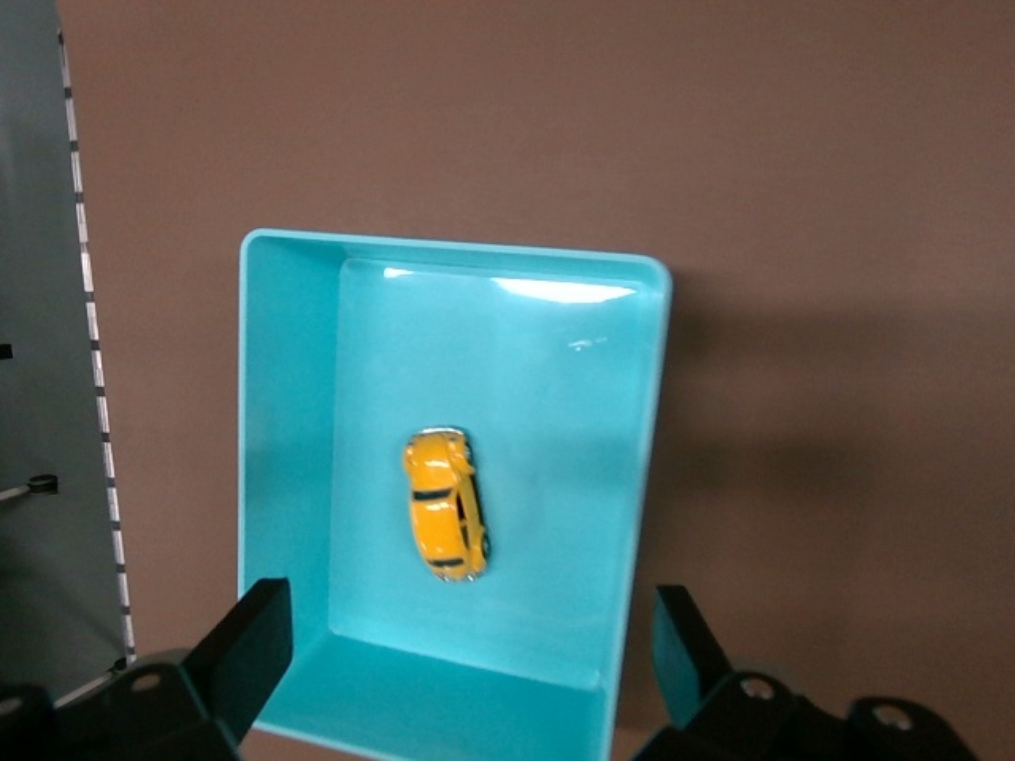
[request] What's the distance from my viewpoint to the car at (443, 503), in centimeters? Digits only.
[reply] 42.1
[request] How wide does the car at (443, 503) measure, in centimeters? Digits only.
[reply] 4.8
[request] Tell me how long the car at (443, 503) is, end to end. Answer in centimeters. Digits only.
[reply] 10.9
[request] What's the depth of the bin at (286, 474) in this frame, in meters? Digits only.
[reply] 0.420
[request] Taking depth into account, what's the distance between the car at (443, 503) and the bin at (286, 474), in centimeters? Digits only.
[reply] 10.9
